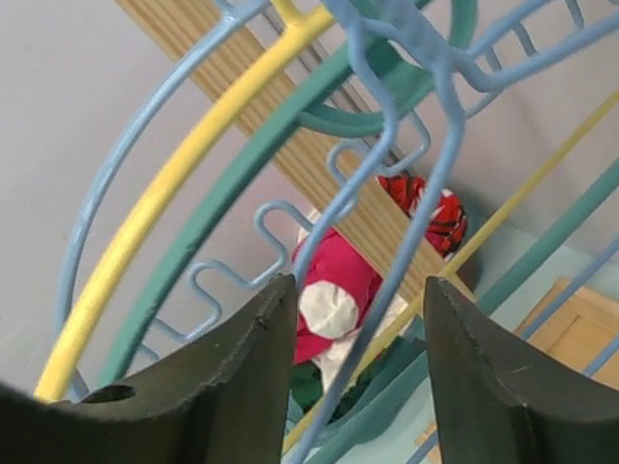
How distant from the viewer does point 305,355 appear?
2.285 ft

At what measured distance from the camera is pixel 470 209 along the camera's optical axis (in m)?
0.809

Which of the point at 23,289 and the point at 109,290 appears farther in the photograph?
the point at 23,289

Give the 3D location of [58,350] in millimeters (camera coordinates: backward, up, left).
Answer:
(-168, -33, 70)

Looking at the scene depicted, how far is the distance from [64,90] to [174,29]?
0.373 m

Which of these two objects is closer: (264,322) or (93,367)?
(264,322)

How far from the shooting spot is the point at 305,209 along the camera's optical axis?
83.8 centimetres

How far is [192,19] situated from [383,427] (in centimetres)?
51.4

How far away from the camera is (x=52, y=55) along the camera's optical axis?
0.640m

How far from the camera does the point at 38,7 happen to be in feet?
2.036

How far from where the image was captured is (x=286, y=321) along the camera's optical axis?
12.4cm

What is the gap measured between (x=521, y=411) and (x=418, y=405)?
0.642 metres

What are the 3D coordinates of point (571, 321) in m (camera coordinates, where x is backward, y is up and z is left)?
(-0.588, -0.096, -0.283)

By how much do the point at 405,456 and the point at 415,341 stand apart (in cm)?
12.9

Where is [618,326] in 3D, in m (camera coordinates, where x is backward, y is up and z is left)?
(-0.537, -0.095, -0.308)

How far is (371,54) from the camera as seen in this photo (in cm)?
14.6

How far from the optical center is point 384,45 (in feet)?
0.478

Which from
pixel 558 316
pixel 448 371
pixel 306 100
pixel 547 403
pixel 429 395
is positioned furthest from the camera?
pixel 429 395

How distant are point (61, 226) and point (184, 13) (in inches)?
17.22

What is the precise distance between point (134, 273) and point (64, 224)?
0.105 metres

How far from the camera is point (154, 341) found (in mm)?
780

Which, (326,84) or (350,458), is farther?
(350,458)

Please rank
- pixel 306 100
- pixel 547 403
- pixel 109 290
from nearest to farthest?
pixel 547 403 < pixel 306 100 < pixel 109 290
